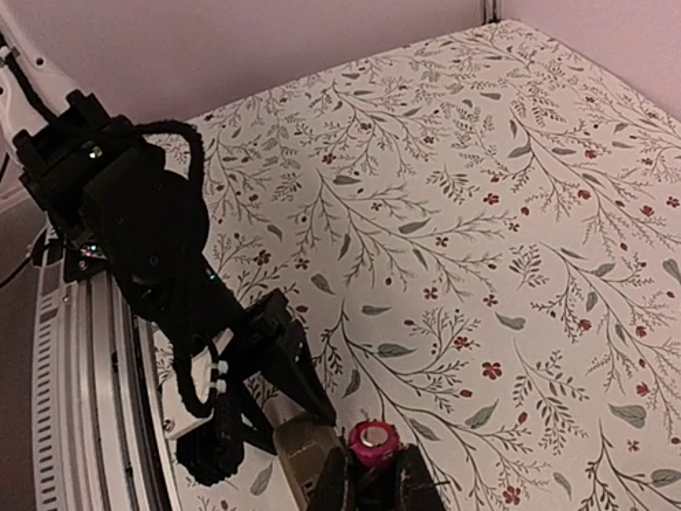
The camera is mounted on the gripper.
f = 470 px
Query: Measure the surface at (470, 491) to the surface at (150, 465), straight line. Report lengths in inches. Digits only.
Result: 10.4
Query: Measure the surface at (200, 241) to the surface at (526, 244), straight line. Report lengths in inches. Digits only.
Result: 12.6
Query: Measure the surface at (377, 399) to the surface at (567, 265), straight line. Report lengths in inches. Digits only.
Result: 8.5
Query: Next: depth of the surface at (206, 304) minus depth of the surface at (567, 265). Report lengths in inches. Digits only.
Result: -4.4
